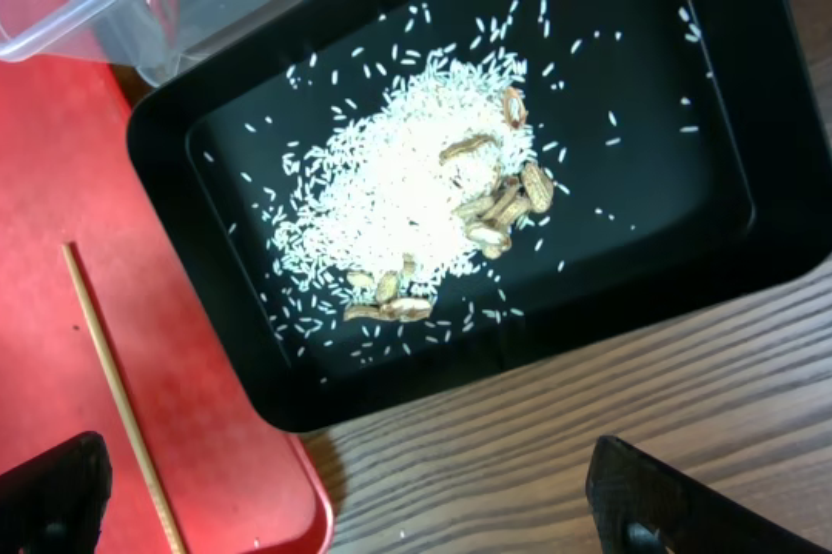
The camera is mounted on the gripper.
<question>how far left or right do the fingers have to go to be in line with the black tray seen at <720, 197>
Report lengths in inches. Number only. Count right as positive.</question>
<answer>+7</answer>
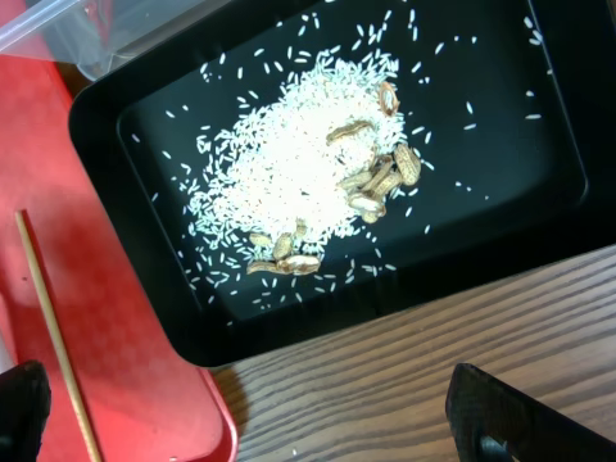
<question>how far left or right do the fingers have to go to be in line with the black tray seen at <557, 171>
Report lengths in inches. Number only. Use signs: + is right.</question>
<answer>+7</answer>
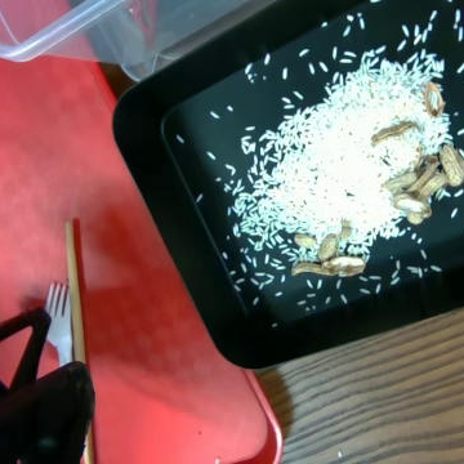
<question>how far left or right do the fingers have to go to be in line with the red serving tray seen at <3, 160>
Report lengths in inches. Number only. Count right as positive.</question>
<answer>-9</answer>
